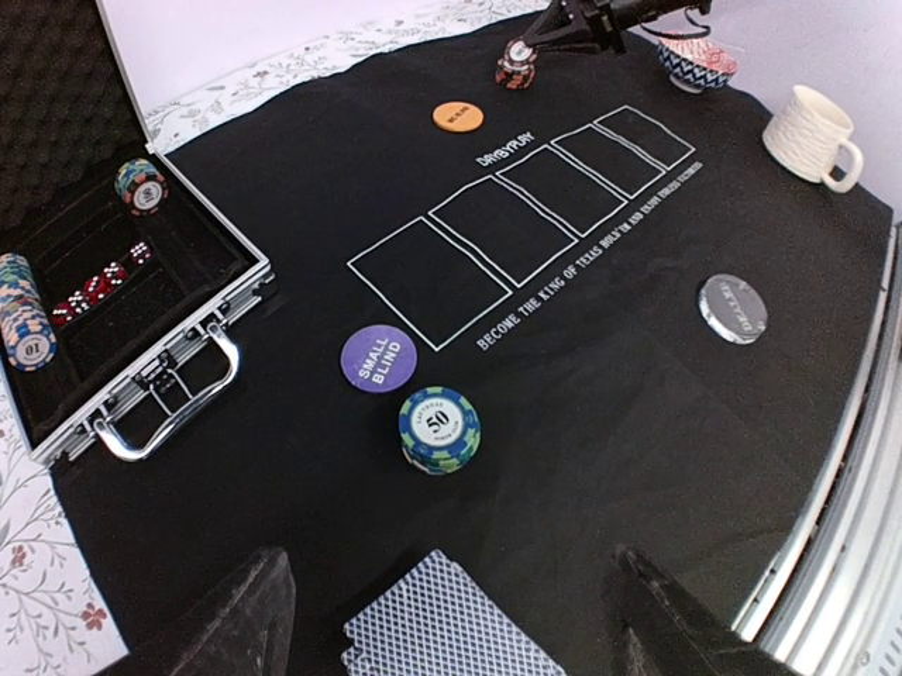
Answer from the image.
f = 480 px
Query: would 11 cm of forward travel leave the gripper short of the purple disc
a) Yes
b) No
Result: a)
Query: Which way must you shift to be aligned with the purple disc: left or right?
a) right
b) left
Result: b)
